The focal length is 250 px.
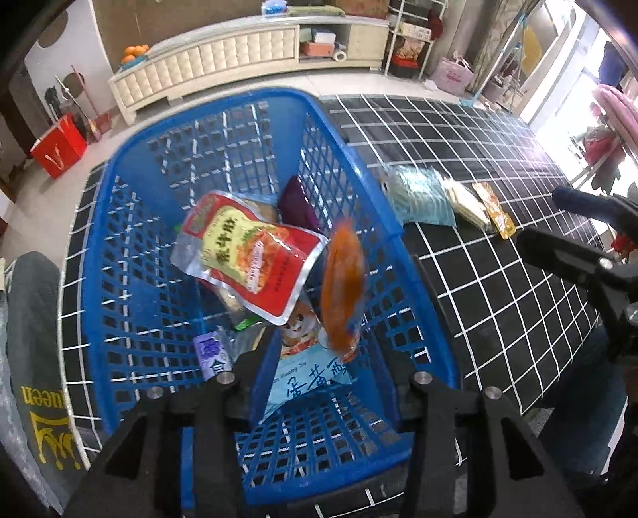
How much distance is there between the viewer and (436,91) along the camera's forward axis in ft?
3.927

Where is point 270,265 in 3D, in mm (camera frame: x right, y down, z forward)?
(-37, -1, 171)

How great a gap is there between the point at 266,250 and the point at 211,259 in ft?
0.158

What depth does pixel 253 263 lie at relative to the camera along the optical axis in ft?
0.565

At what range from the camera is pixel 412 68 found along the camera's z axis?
1.145 meters

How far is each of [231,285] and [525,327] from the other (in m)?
0.330

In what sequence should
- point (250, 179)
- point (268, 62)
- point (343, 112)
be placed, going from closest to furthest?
point (250, 179)
point (343, 112)
point (268, 62)

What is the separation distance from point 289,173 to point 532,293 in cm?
33.7

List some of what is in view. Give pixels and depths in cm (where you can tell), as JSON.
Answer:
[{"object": "purple packet", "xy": [299, 203], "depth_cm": 21.1}, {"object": "blue basket", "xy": [120, 279]}, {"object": "light blue packet", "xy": [311, 379], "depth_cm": 16.3}, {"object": "grey garment", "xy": [32, 319]}, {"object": "orange snack packet", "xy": [343, 291]}]

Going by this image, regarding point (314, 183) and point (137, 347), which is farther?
point (314, 183)

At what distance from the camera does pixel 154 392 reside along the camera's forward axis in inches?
2.39

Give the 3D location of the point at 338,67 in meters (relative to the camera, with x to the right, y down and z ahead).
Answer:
(0.102, -1.295, 1.196)

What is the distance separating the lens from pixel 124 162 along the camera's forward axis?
130mm

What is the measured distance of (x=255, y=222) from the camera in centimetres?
18.4

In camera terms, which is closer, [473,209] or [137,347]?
[137,347]

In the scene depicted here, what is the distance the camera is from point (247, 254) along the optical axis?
0.571 feet

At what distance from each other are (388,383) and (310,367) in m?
0.101

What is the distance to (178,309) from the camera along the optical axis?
18.4 centimetres
